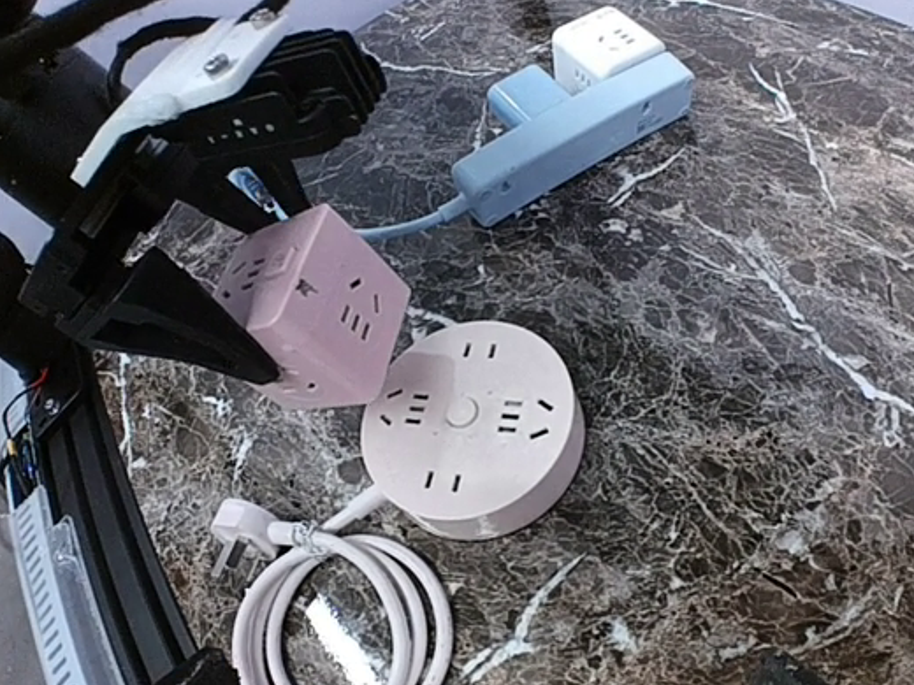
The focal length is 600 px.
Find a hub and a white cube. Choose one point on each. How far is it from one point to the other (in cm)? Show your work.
Hub: at (471, 425), depth: about 26.2 cm
White cube: at (607, 44), depth: about 34.4 cm
Gap across the image: about 25.3 cm
Depth gap = 34.4 - 26.2 = 8.2 cm
Straight-line distance = sqrt(gap across the image^2 + depth gap^2) = sqrt(25.3^2 + 8.2^2) = 26.6 cm
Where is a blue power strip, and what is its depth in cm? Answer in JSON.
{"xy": [563, 113], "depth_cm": 33.5}
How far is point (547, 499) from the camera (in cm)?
25.2
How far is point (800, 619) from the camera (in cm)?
20.7
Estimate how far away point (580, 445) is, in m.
0.266
